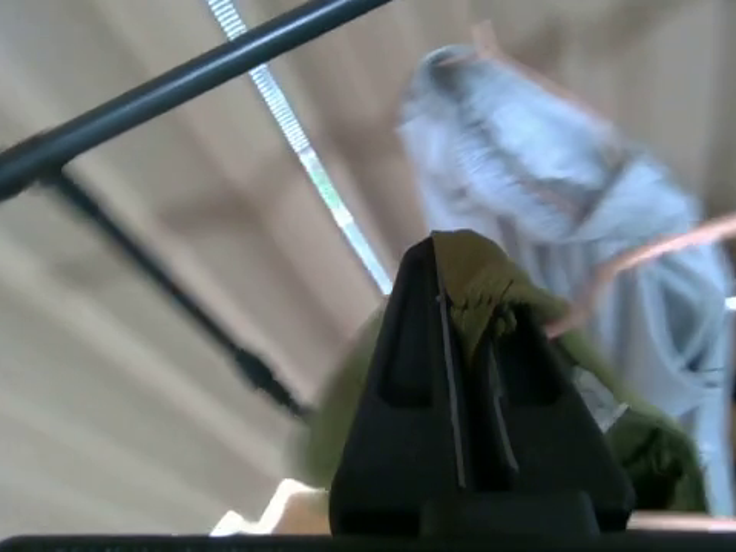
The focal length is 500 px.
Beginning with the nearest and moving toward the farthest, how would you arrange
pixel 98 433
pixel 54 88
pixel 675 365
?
pixel 675 365 < pixel 54 88 < pixel 98 433

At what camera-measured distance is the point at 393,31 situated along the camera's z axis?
0.609 metres

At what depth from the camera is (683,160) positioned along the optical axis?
2.760 feet

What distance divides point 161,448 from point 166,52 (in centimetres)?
83.3

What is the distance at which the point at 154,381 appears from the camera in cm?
94.9

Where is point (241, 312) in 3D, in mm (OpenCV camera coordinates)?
(-209, 61, 845)

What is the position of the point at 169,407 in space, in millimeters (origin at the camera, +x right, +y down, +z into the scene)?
(-388, 258, 1007)

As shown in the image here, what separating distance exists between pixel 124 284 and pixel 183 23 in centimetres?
40.2

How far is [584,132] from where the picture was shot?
0.368 meters

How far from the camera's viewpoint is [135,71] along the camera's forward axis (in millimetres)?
596

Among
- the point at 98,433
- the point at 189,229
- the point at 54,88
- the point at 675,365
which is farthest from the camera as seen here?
the point at 98,433

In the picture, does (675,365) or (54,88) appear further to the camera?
(54,88)

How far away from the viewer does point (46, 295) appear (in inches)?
30.48

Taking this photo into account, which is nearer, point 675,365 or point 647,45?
point 675,365

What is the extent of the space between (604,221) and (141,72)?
0.543m

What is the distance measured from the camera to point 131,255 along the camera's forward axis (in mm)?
409

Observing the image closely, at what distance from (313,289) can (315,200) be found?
0.224 metres

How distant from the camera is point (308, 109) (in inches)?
24.78

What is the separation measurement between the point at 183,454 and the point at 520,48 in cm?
104.5

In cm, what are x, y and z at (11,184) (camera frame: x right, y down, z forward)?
(-24.3, -6.2, 36.0)

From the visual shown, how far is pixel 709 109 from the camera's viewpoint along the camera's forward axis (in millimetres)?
778

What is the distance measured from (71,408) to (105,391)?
74 millimetres

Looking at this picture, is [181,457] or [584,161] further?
[181,457]
